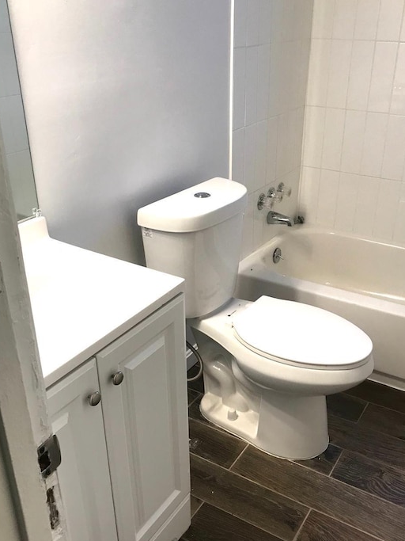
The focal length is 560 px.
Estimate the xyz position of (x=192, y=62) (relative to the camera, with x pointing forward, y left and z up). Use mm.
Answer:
(1819, 31, 665)

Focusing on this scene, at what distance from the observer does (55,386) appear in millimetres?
986

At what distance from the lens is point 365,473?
5.90 ft

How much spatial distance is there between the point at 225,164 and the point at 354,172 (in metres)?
0.81

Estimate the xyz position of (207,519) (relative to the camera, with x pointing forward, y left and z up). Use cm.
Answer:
(164, -2, -74)

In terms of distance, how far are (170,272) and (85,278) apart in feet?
1.47

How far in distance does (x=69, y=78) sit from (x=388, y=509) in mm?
1524

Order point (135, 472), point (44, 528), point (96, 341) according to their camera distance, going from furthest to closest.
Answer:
point (135, 472) > point (96, 341) > point (44, 528)

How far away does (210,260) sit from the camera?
1719 mm

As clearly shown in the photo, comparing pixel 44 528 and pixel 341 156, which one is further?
pixel 341 156

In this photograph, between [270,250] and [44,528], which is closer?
[44,528]

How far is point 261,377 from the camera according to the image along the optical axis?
171cm

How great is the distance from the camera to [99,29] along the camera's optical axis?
4.78 ft

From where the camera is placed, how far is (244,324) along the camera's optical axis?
1.78 metres

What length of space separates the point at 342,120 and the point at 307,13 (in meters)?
0.47

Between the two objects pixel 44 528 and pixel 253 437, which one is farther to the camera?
pixel 253 437

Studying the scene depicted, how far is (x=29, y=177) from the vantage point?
1.38m

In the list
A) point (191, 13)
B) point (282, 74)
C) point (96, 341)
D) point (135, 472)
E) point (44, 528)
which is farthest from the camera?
point (282, 74)

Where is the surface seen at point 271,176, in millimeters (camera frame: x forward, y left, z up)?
(2480, -307, 415)

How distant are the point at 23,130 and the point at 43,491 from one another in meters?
0.97

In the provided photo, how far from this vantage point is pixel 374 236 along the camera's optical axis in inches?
105

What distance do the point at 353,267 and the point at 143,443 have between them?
1732 mm

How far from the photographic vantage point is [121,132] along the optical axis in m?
1.62
